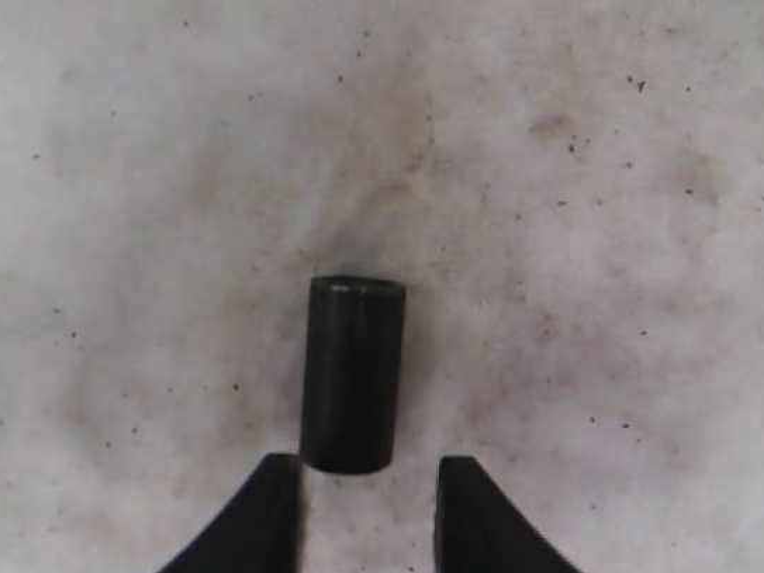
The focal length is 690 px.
What's your best estimate of how long the black sleeve at x=353, y=372 is?
Options: 3.6 cm | 5.3 cm | 1.7 cm | 2.5 cm
Answer: 3.6 cm
Depth reading at the black sleeve at x=353, y=372?
Options: 17.4 cm | 12.2 cm | 35.3 cm | 24.8 cm
Answer: 12.2 cm
How wide is the black sleeve at x=353, y=372 from the gripper's point of view? Report lengths in centimetres.
Answer: 1.8 cm
